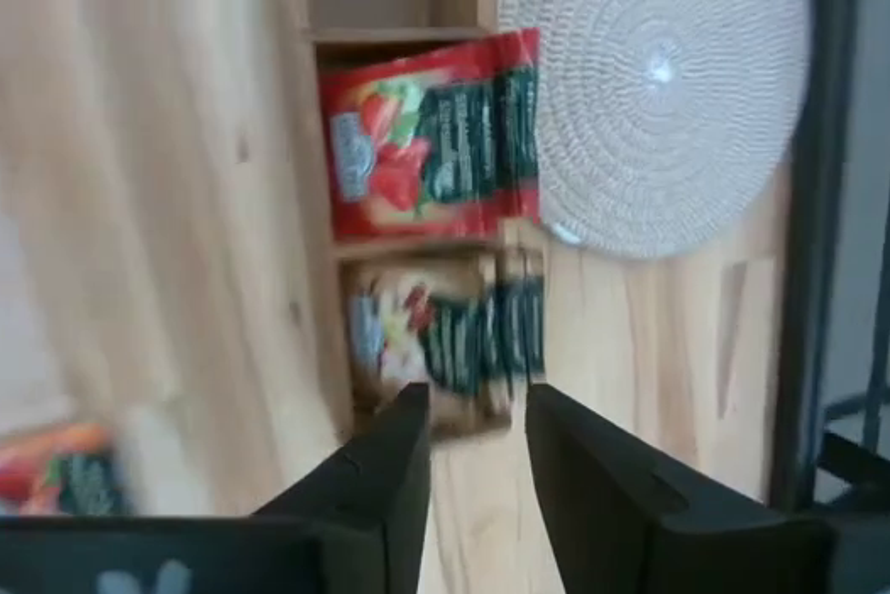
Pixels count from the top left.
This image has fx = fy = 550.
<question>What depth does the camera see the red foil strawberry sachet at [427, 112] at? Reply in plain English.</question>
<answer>The red foil strawberry sachet at [427, 112] appears at a camera distance of 0.20 m.</answer>
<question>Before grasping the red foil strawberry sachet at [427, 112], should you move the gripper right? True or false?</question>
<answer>False.</answer>
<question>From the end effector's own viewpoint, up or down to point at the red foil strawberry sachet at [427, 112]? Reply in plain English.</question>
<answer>Judging by the wrist camera, the tool tip reaches alignment with the red foil strawberry sachet at [427, 112] by moving up.</answer>
